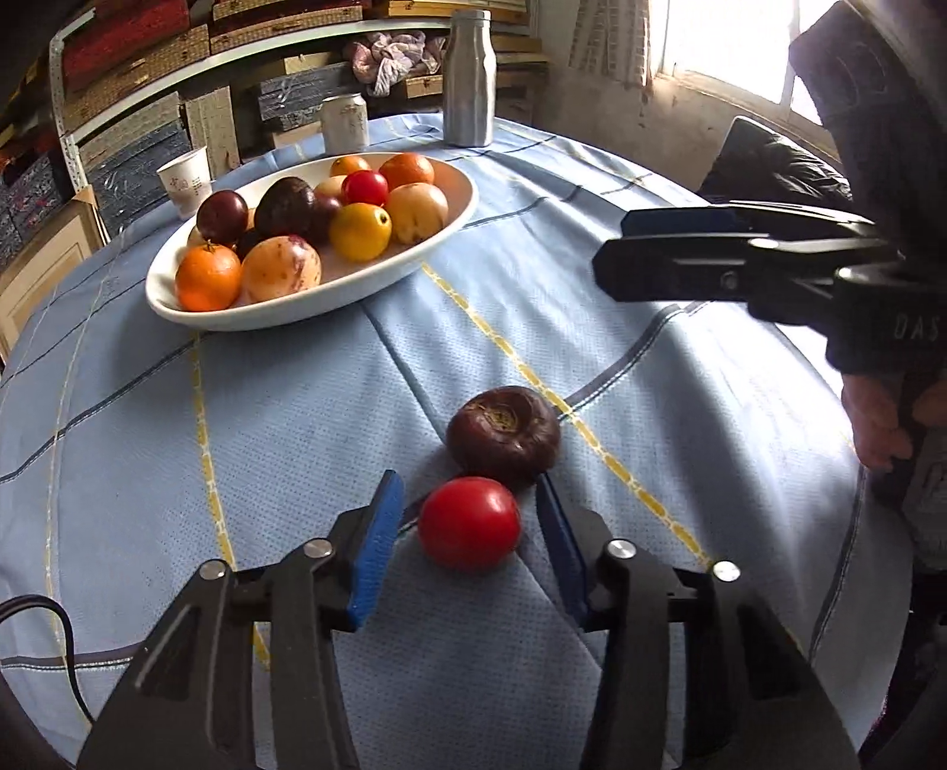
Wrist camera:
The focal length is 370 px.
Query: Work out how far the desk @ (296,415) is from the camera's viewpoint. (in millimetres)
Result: Somewhere near 155 millimetres.
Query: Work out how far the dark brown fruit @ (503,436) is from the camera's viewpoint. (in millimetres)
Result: Somewhere near 129 millimetres.
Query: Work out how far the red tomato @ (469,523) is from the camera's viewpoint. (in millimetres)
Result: Somewhere near 102 millimetres.
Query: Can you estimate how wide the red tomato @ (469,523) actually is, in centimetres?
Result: About 3.3 centimetres, judging by the image.
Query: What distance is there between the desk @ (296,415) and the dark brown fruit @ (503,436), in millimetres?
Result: Best guess: 95 millimetres.
